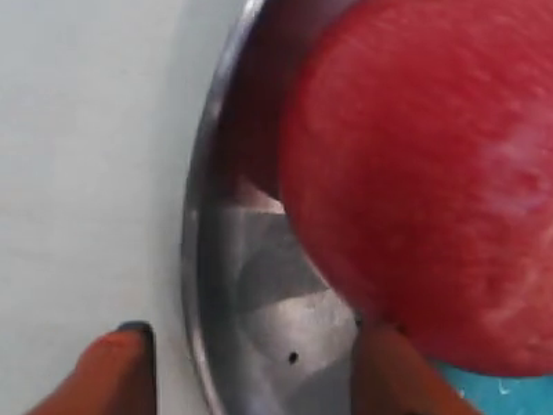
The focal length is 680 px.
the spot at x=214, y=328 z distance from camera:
0.17 meters
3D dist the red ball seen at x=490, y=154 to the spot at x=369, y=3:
0.04 meters
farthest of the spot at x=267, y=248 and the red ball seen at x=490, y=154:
the spot at x=267, y=248
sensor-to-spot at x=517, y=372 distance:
0.12 meters
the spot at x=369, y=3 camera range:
0.12 meters
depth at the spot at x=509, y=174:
0.11 meters
